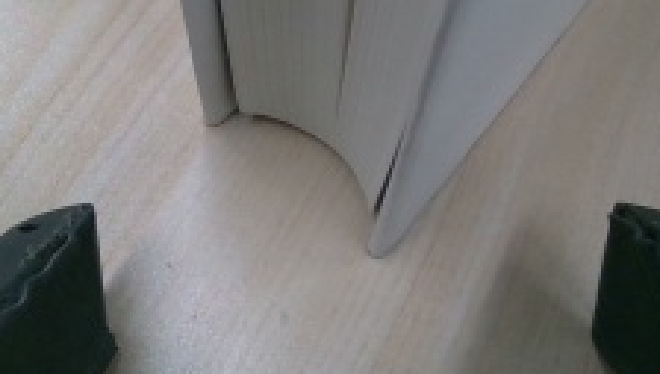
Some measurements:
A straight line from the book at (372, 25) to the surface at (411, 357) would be 0.053 m long.
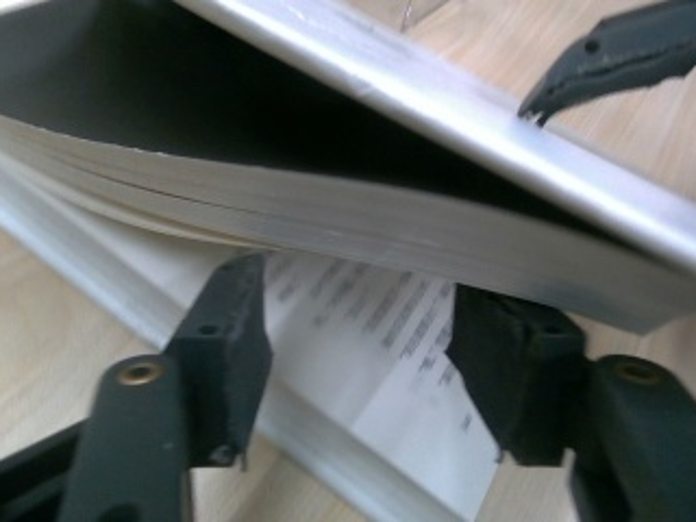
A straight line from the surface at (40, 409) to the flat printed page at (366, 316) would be 0.100 m long.
